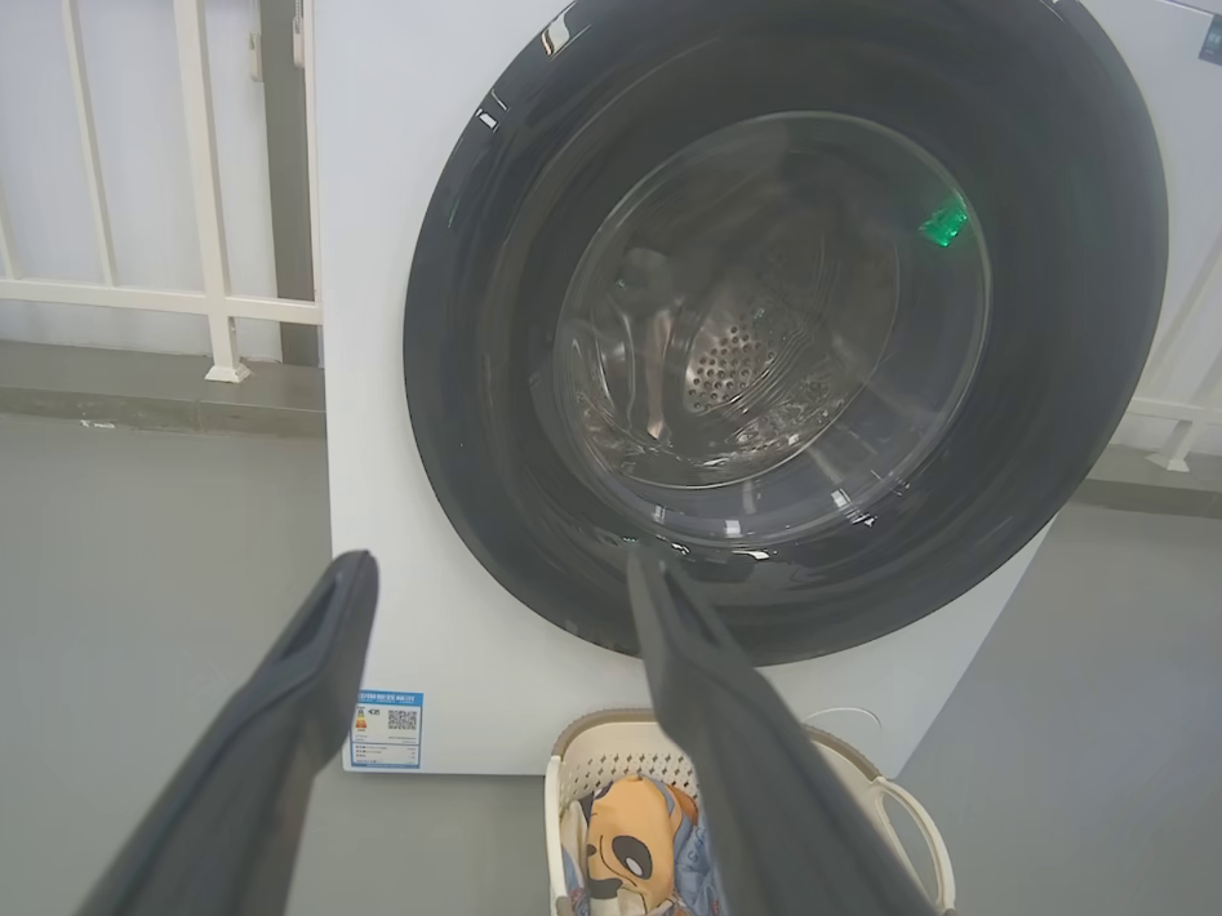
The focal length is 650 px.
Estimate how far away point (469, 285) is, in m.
0.371
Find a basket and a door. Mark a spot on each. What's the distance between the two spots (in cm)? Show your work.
Basket: at (599, 761), depth ≈ 56.2 cm
Door: at (1063, 257), depth ≈ 37.8 cm
Offset across the image ≈ 47.0 cm
Depth offset = 56.2 − 37.8 = 18.4 cm
Straight-line distance = √(offset across the image² + depth offset²) = √(47.0² + 18.4²) = 50.5 cm
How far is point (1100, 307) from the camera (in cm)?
38.5
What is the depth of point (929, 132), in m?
0.362
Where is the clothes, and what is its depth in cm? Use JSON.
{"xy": [630, 839], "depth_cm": 51.6}
